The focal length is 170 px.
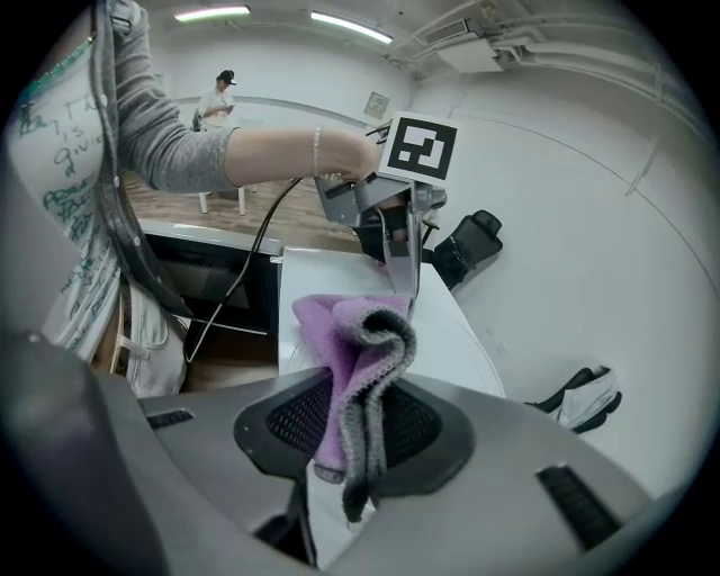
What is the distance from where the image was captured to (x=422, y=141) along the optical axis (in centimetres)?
11.3

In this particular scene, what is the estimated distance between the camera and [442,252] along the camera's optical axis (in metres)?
1.666

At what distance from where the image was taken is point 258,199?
206.4 centimetres

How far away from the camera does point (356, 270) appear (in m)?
0.226

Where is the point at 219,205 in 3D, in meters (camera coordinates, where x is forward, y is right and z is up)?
(1.740, -1.872, 1.071)

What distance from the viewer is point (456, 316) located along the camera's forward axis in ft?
0.788

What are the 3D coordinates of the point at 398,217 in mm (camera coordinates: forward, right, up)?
(160, 38, 68)

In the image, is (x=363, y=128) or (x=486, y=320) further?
(x=363, y=128)

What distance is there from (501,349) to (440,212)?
1.873 metres

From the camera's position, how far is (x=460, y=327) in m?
0.226

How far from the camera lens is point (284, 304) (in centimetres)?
15.6

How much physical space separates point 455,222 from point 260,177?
2309 millimetres

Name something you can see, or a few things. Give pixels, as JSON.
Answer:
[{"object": "folded purple cloth", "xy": [354, 336]}]

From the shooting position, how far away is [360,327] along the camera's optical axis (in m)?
0.077

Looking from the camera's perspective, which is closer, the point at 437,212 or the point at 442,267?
the point at 442,267

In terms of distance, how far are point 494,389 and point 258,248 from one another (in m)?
0.354

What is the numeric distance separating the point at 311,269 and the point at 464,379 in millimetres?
227

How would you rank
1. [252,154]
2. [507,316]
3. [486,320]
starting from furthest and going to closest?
[486,320] → [507,316] → [252,154]
